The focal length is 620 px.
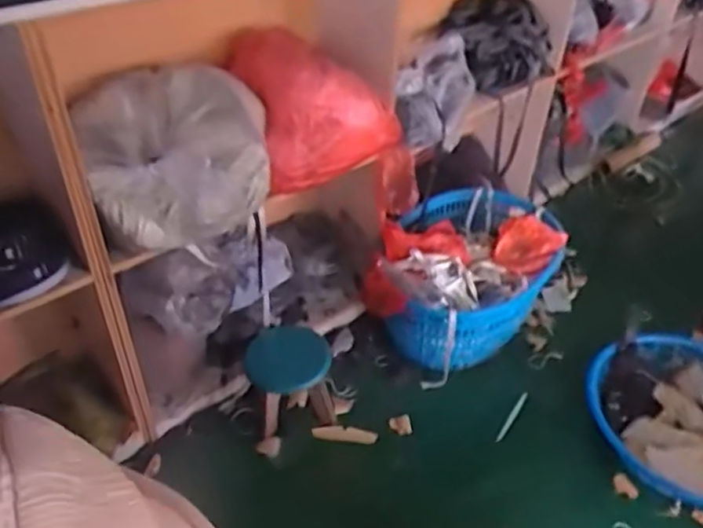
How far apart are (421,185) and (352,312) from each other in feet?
1.892

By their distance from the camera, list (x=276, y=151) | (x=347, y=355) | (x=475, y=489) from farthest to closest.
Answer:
(x=347, y=355)
(x=475, y=489)
(x=276, y=151)

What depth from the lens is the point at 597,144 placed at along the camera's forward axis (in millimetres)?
2606

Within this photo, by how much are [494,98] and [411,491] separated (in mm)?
1238

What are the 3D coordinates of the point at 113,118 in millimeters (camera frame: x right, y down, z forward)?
(-488, -298, 1264)

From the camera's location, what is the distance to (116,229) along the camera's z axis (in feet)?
3.930

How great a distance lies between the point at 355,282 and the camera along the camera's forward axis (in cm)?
193.2

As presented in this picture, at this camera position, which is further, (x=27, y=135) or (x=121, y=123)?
(x=121, y=123)

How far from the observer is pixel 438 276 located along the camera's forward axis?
5.450ft

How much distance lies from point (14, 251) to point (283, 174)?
23.09 inches

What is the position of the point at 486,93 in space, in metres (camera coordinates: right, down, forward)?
(0.425, -0.536, 1.946)

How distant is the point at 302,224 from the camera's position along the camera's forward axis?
6.143 ft

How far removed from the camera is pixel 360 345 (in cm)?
188.8

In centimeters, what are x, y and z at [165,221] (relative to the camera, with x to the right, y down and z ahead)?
(-36.4, -8.4, 120.9)

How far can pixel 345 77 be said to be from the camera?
56.45 inches

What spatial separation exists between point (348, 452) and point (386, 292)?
0.435 m

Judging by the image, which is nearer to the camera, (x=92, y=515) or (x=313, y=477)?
(x=92, y=515)

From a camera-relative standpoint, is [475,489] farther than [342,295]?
No

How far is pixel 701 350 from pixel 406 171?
3.477ft

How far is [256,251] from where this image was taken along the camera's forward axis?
1.608 meters

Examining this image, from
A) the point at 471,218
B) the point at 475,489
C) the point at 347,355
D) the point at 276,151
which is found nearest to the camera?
the point at 276,151

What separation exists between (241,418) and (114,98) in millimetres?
888

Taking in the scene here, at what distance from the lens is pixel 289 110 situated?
4.573 feet
